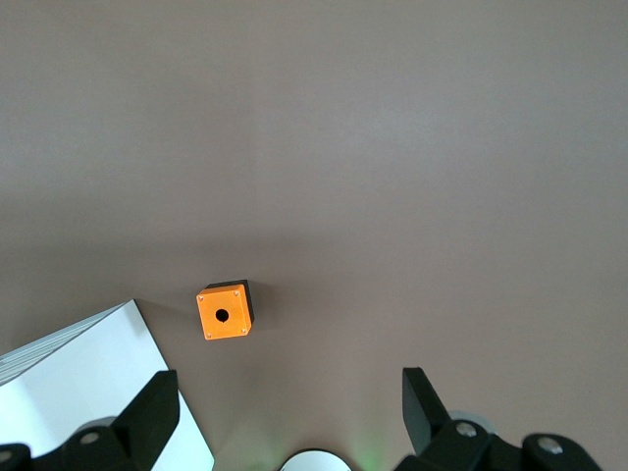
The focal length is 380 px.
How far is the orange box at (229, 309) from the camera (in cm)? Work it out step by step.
Actual span: about 8.3 cm
Opposite edges: (200, 314), (251, 306)
Span in pixels = sqrt((251 - 200)^2 + (314 - 306)^2) = 52 px
Depth = focal length * actual span / span in pixels = 380 * 8.3 / 52 = 60.7 cm
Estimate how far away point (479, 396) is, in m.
0.683
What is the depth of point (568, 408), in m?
0.680
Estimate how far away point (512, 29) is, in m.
0.579
